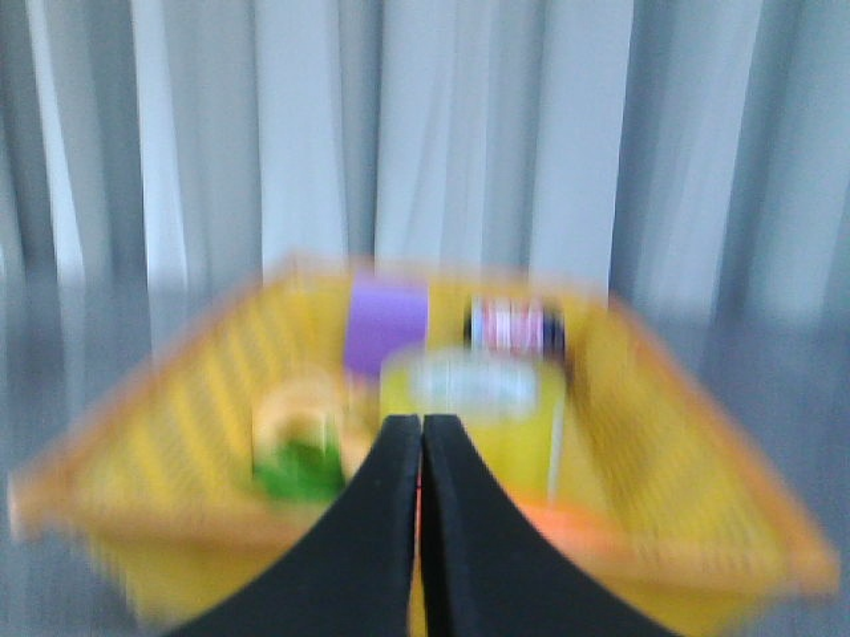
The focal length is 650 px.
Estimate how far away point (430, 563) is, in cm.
9.9
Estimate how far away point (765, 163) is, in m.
0.745
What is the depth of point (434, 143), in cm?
70.9
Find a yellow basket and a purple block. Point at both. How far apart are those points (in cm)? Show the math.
Yellow basket: at (146, 483), depth ≈ 28.7 cm
Purple block: at (388, 315), depth ≈ 47.7 cm
Difference across the image ≈ 11.9 cm
Depth difference = 47.7 - 28.7 = 19.0 cm
Straight-line distance = √(difference across the image² + depth difference²) = √(11.9² + 19.0²) = 22.4 cm
